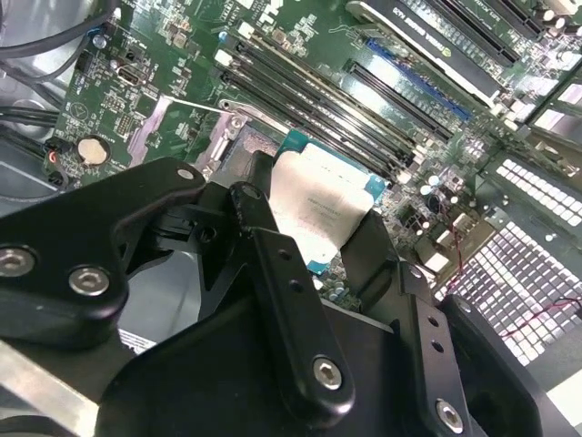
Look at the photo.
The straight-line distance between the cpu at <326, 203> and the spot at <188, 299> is 16.3 centimeters.
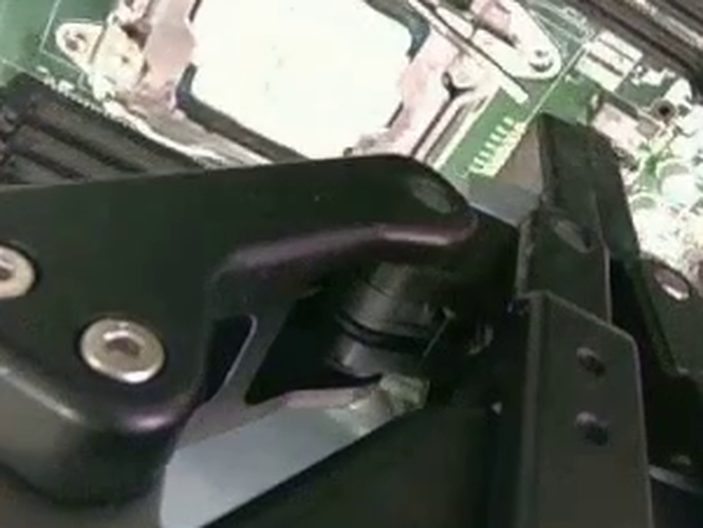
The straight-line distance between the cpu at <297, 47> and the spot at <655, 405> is 13.6 centimeters.
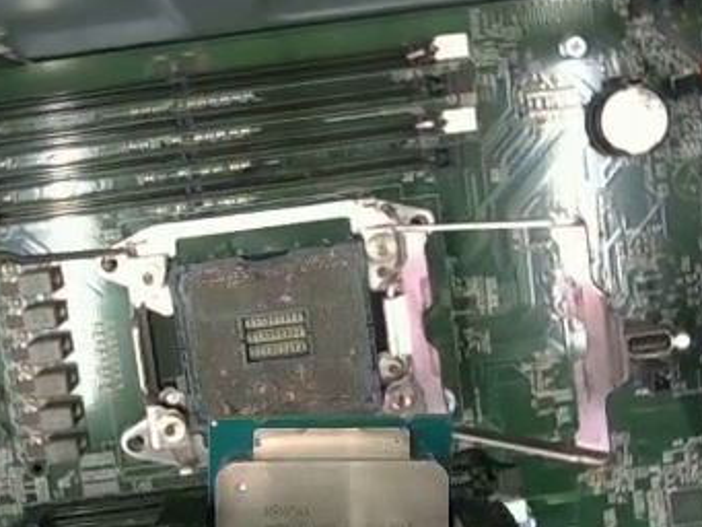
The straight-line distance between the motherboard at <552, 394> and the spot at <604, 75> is 9.9 centimeters.
